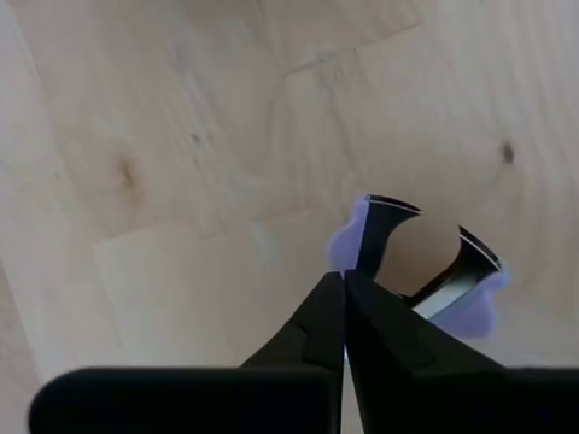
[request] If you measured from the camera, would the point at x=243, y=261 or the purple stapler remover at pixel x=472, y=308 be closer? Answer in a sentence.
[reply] Looking at the point at x=243, y=261 and the purple stapler remover at pixel x=472, y=308, the camera sits closer to the purple stapler remover at pixel x=472, y=308.
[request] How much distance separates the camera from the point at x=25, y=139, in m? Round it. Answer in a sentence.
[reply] The point at x=25, y=139 has a depth from the camera of 0.16 m.
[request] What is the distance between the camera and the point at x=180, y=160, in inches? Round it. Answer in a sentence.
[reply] The distance from the camera to the point at x=180, y=160 is 6 in.
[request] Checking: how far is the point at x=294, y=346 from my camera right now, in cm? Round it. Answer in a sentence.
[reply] The point at x=294, y=346 has a depth from the camera of 6 cm.
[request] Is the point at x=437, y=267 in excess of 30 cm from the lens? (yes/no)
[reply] no
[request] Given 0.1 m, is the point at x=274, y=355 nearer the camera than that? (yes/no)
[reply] yes
